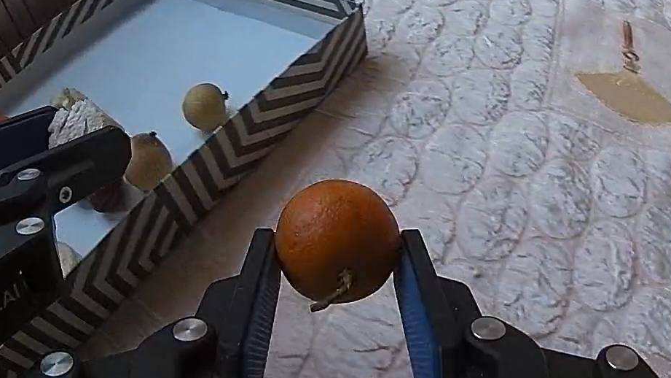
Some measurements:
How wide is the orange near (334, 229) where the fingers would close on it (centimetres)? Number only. 3.1
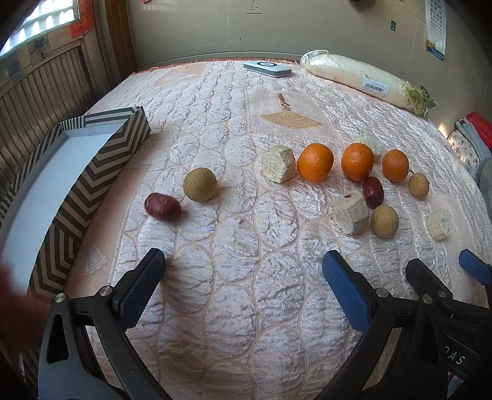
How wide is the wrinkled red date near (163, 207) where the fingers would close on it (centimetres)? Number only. 1.8
